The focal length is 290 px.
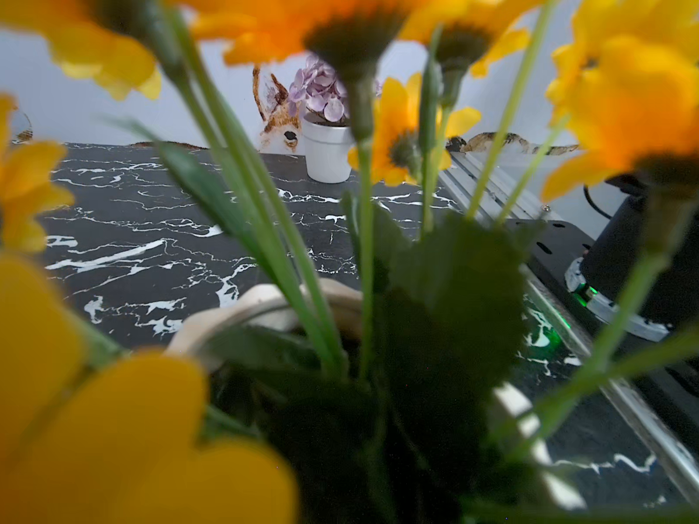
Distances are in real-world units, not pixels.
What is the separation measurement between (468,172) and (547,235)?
15.7cm

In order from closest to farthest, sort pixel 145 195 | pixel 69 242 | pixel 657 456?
pixel 657 456, pixel 69 242, pixel 145 195

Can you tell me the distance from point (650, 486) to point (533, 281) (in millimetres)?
126

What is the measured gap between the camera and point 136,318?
16.1 centimetres

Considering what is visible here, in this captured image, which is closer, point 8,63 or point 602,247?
point 602,247

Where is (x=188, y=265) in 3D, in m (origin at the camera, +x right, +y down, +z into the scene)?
(-0.117, 0.002, 0.200)

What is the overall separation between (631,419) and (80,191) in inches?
16.99

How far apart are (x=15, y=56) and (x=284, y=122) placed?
1.147 feet

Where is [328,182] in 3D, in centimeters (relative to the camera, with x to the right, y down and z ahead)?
(-2.5, -8.4, 33.0)

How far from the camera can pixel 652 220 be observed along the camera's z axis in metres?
0.075

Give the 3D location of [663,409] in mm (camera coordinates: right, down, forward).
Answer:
(157, 69, 168)

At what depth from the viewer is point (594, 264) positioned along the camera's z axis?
0.211 m

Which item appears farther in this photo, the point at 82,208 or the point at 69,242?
the point at 82,208

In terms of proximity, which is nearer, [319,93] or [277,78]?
[319,93]

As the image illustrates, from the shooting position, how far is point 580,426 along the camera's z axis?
157 mm

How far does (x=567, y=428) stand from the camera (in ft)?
0.508

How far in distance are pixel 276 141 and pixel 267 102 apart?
0.050m

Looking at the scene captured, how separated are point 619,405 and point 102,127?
59.9 centimetres

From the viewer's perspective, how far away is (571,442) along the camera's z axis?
5.88 inches

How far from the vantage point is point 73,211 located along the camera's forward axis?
0.752ft

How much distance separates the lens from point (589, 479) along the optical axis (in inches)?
5.43

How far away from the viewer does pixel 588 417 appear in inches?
6.35

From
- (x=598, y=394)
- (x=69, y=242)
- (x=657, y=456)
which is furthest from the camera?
(x=69, y=242)
